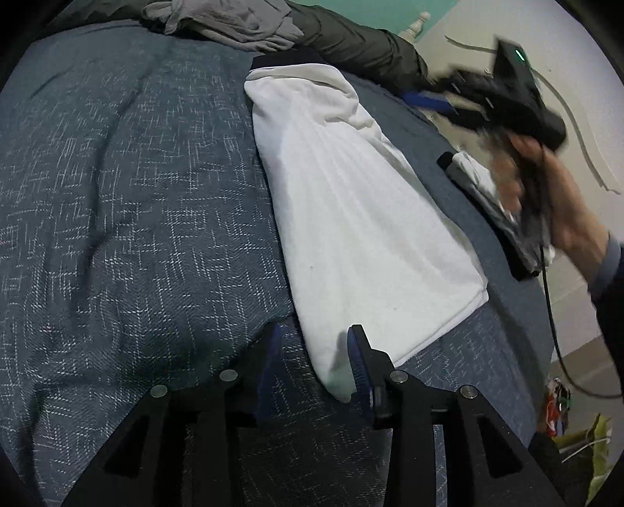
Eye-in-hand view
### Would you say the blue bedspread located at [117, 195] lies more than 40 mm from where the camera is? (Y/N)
Y

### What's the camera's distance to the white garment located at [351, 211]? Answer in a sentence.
That's 182 mm.

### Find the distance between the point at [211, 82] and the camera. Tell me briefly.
Depth: 206 mm.

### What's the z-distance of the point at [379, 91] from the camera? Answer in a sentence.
I'd estimate 690 mm.

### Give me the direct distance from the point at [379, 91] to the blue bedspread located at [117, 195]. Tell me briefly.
Roughly 915 mm in a straight line.

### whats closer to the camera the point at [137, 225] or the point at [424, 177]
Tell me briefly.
The point at [137, 225], it seems.

